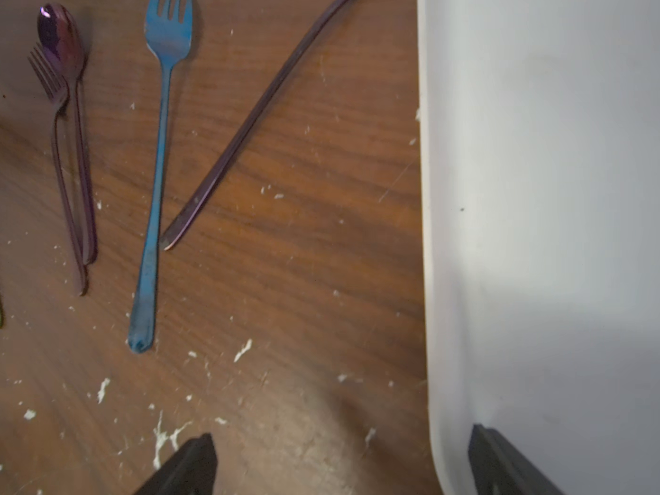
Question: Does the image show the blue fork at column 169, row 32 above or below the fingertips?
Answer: Above.

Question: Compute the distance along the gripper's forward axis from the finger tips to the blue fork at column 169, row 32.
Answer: 6.8 inches.

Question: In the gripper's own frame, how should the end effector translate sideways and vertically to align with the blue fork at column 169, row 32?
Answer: 3.8 inches to the left; 4.8 inches up.

